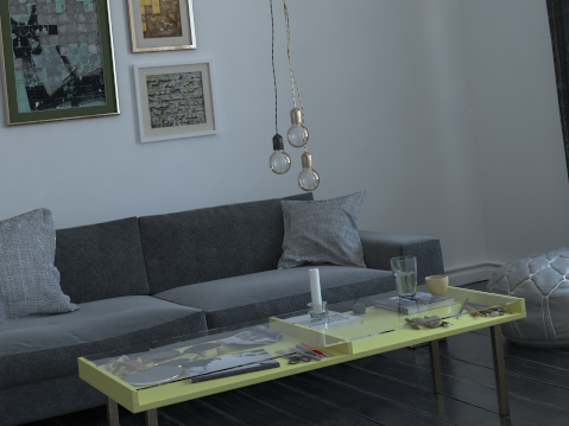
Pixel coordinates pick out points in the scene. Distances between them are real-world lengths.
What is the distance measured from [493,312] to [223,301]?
1.31 meters

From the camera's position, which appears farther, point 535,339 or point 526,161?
point 526,161

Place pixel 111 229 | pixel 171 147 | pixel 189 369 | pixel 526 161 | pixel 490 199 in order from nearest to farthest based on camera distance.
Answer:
pixel 111 229, pixel 171 147, pixel 526 161, pixel 490 199, pixel 189 369

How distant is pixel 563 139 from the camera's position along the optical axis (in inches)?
214

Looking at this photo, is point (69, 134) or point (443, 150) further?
point (443, 150)

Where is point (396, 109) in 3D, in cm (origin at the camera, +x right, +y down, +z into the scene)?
(66, -61, 614)

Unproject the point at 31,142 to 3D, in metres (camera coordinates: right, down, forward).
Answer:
(-1.24, -0.35, 5.28)

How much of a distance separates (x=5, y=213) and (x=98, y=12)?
109 cm

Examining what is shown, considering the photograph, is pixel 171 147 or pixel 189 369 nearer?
pixel 171 147

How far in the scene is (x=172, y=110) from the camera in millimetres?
5564

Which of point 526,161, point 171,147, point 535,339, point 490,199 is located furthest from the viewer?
point 490,199

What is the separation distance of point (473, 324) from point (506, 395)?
0.34 metres

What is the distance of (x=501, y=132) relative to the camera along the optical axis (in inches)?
241

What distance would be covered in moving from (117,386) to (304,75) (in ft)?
9.85

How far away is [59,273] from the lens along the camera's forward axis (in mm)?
4919

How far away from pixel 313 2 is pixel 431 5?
809mm

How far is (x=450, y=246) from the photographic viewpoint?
20.8ft

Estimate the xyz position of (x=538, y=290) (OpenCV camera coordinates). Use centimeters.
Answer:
(109, 33, 452)

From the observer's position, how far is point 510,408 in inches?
150

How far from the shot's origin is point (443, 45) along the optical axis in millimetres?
6267

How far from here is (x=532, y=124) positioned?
5.84 m

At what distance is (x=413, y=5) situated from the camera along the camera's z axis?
6168mm

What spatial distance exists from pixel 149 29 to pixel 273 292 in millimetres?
1705
